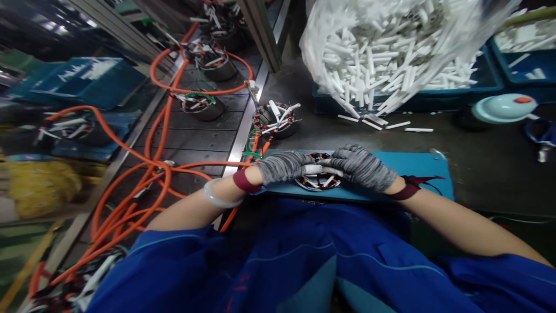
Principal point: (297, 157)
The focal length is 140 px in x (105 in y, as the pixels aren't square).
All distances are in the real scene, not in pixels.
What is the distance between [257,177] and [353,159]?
0.162 meters

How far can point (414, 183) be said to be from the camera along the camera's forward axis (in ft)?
0.740

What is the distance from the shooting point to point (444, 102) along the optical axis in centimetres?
34.5

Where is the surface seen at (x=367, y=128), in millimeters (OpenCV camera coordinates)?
(199, -108, 385)

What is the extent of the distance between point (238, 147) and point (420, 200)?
456 millimetres

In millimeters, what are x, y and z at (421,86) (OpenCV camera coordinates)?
(246, -186, 270)

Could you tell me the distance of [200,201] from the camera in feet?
0.713

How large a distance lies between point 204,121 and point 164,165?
236mm

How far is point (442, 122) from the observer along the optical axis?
0.370m

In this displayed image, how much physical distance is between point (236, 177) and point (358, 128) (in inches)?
13.99

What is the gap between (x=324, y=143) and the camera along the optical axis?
0.386 meters

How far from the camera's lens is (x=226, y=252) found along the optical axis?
267 mm

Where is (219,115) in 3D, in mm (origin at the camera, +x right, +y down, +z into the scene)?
(-286, -201, 500)

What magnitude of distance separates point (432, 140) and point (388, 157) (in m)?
0.138

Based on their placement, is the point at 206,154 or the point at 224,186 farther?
the point at 206,154

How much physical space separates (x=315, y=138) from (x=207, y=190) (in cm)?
30.4

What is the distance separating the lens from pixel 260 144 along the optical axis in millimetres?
415

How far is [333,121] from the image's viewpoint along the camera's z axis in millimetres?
408

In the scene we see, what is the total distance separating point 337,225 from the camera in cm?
30.0

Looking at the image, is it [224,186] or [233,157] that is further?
[233,157]
